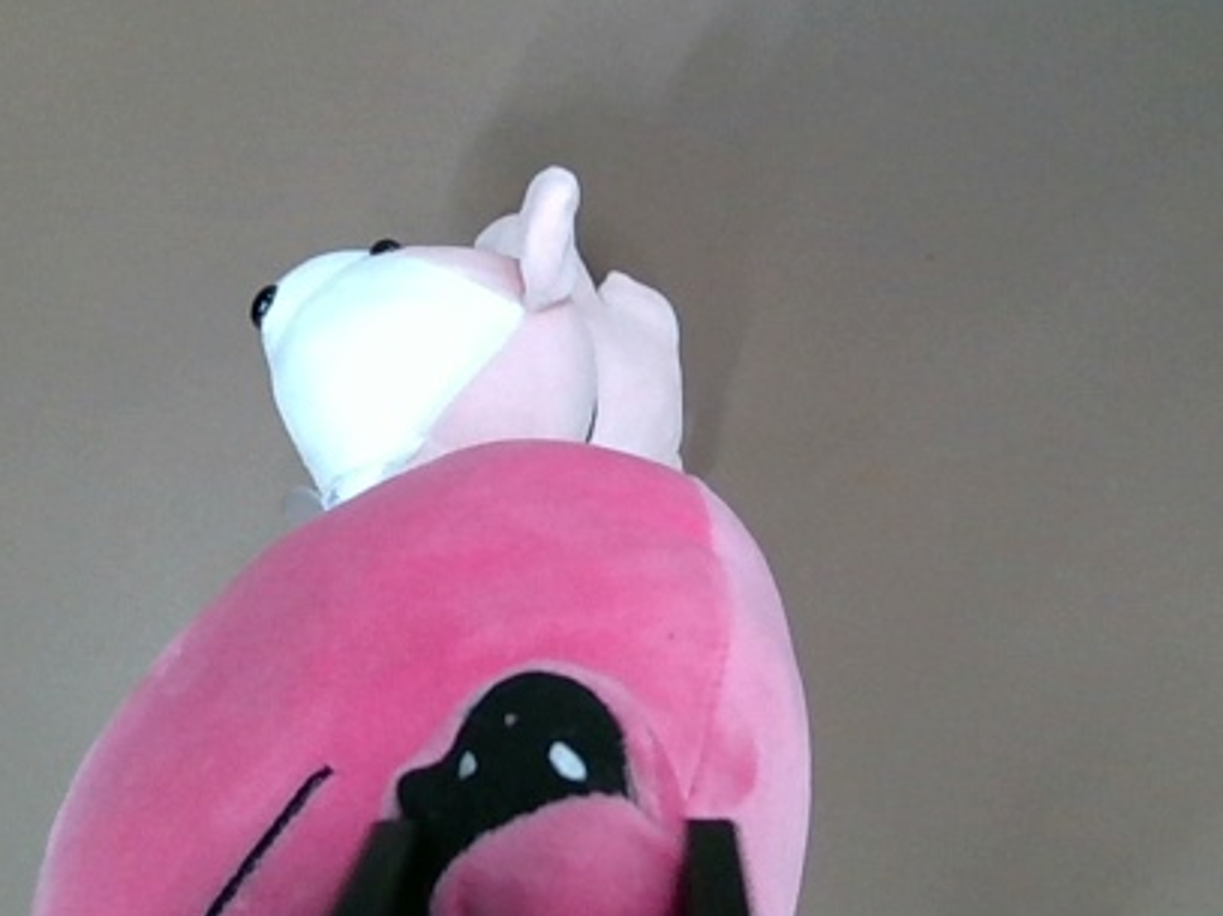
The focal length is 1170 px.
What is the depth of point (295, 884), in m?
0.150
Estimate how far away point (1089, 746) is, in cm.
56.2
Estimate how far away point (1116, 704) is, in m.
0.555
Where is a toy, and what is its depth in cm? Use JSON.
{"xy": [518, 647], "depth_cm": 16.3}
